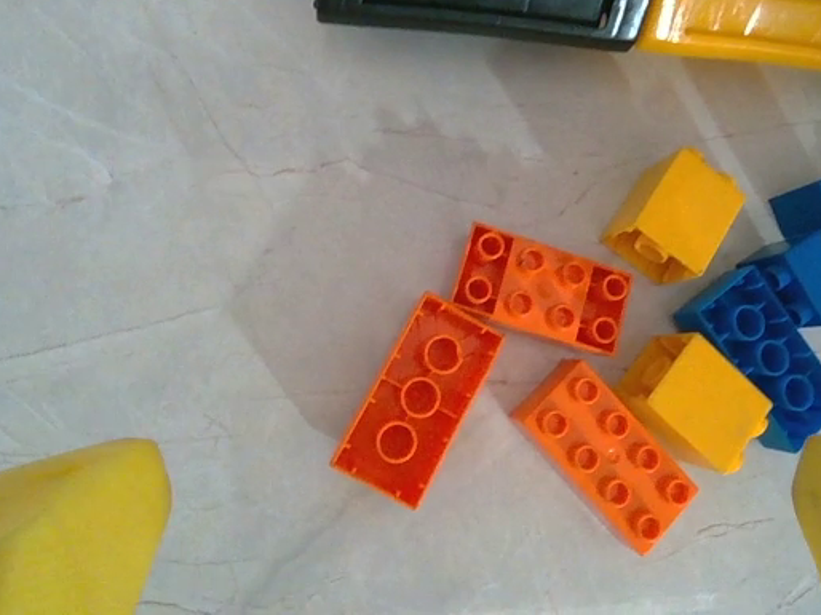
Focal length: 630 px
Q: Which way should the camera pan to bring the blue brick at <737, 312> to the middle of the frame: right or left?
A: Right
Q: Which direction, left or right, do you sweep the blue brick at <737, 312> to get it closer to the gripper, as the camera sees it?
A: Left
